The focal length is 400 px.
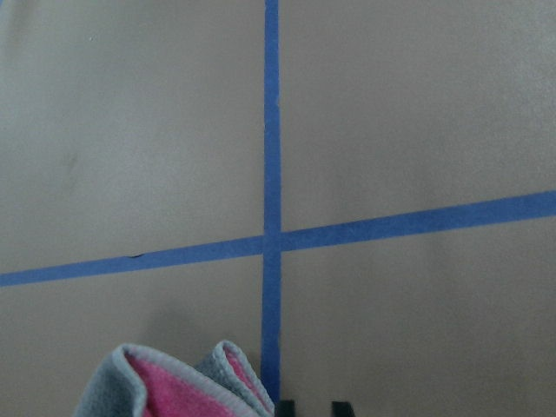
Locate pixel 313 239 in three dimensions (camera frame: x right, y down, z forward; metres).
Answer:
(0.017, 0.016, 0.196)

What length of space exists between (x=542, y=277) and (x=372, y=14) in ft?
0.53

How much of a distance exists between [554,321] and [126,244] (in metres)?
0.23

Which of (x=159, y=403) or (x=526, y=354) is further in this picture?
(x=159, y=403)

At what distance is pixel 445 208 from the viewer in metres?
0.17

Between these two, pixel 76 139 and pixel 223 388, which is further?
pixel 76 139

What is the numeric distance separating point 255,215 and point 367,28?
12.1cm

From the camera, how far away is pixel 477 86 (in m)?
0.18

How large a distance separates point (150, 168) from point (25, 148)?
0.550 feet

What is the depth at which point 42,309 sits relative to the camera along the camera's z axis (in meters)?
0.28

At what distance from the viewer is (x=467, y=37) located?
194mm

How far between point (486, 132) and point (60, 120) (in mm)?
329

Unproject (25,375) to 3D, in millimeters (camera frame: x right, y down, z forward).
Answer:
(-166, 111, 261)

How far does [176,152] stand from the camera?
0.862 feet

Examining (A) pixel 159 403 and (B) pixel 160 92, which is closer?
(A) pixel 159 403

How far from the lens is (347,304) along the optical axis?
0.586ft

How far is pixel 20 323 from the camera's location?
281mm

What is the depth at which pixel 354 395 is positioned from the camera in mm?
165

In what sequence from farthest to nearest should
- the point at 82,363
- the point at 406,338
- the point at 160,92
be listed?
the point at 160,92
the point at 82,363
the point at 406,338

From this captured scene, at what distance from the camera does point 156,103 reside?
0.949 feet

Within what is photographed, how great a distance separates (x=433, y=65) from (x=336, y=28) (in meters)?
0.07

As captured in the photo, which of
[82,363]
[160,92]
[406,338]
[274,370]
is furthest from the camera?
[160,92]

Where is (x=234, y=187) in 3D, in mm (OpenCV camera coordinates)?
(-25, -11, 230)
